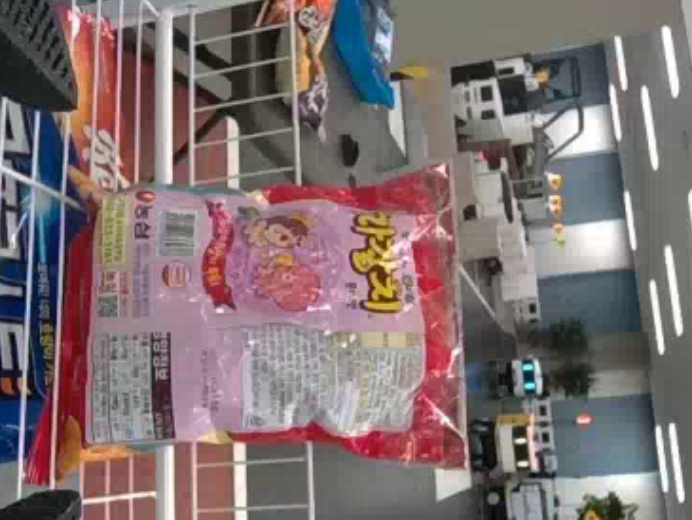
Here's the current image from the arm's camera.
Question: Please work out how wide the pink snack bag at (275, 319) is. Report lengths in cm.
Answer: Approx. 19.7 centimetres.

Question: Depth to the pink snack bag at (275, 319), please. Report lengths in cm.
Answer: Approx. 38.1 centimetres.

